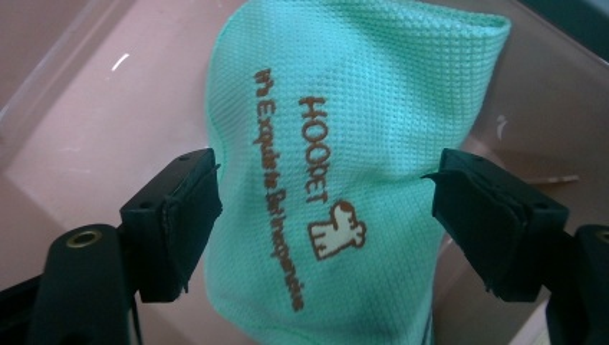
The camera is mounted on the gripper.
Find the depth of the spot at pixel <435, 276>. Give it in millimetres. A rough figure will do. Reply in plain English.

Depth: 158 millimetres.

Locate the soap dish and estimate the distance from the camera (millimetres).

The camera can't see the soap dish from here.

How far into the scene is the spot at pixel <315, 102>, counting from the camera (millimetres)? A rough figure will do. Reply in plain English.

That's 118 millimetres.

